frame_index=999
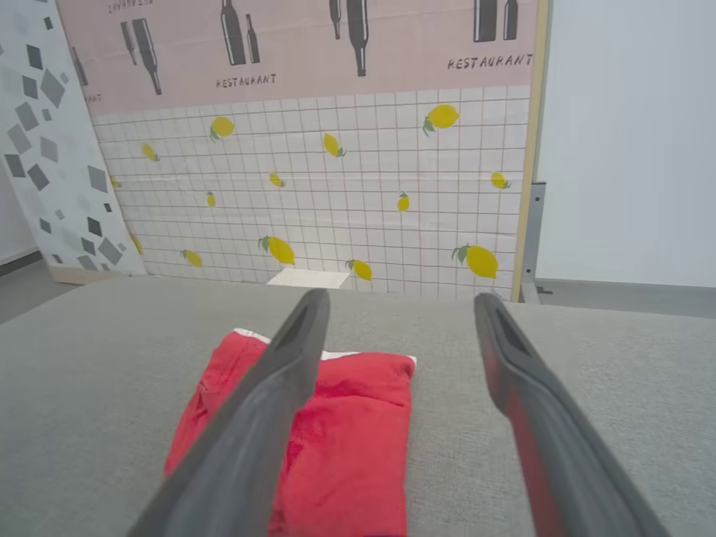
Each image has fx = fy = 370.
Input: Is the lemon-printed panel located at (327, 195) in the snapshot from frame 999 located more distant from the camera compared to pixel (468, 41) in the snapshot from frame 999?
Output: yep
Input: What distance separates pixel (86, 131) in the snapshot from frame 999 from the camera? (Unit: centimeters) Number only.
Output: 117.3
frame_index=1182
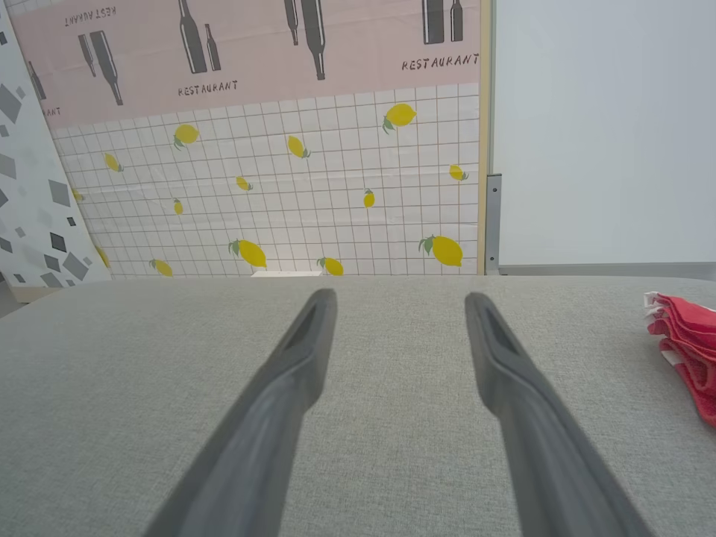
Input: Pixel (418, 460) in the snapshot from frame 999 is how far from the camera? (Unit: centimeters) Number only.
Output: 25.8
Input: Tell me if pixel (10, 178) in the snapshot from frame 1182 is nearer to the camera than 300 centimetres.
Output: yep
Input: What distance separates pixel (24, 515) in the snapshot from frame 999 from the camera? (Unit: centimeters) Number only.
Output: 26.2
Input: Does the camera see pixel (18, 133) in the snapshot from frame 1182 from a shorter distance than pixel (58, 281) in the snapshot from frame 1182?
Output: yep
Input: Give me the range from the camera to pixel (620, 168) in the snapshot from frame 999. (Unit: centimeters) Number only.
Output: 83.6
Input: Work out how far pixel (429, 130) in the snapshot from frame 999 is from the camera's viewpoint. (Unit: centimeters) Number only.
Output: 83.5
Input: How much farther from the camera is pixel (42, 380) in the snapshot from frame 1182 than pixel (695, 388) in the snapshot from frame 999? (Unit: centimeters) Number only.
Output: 9.9
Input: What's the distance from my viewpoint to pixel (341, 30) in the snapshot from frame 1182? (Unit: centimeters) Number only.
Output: 83.4
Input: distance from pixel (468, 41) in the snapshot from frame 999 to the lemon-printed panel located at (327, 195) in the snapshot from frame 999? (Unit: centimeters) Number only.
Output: 48.2
